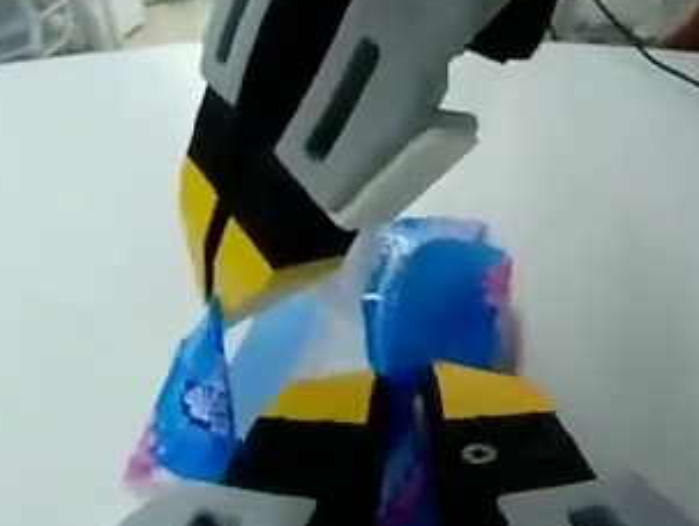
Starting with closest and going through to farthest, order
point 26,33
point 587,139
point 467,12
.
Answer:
point 467,12 < point 587,139 < point 26,33

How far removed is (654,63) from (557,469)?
0.407 metres

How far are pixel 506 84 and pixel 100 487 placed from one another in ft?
1.198

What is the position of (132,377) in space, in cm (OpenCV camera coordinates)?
(-9.7, 5.5, 20.2)

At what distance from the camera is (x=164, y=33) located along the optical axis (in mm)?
3152

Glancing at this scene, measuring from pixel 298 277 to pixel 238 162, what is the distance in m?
0.032

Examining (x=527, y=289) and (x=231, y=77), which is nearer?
(x=231, y=77)

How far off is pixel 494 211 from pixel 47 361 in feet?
0.803

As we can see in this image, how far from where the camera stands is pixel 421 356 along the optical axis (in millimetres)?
126

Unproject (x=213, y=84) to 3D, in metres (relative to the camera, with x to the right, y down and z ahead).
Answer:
(-0.036, -0.044, 0.116)

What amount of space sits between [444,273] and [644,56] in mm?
347

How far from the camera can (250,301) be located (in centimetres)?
12.5

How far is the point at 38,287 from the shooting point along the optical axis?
0.820 ft

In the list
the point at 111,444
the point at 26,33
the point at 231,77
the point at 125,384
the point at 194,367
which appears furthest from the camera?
the point at 26,33

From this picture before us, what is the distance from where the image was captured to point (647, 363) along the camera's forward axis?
0.166m

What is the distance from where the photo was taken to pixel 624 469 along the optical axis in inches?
5.51

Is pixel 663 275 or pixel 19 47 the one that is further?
pixel 19 47

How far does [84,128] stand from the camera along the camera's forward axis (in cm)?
39.5

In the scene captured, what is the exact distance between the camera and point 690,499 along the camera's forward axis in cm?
12.4

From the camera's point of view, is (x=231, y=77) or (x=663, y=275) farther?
(x=663, y=275)

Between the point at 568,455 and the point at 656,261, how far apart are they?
0.170 metres

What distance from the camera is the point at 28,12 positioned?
6.408 feet

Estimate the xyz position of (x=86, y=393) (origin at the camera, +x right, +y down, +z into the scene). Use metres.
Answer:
(-0.120, 0.066, 0.196)
